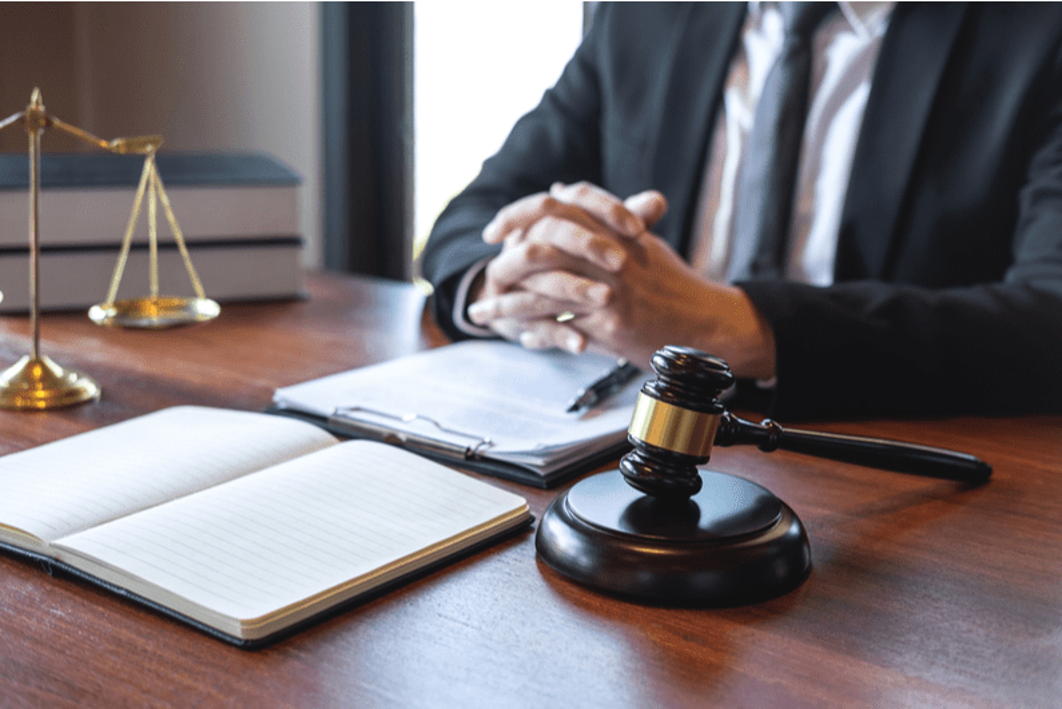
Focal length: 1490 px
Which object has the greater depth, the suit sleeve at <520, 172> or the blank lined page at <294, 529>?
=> the suit sleeve
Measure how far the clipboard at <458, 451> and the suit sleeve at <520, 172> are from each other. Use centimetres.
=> 52.2 centimetres
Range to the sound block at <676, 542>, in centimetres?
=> 55.4 centimetres
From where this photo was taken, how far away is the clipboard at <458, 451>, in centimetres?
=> 68.9 centimetres
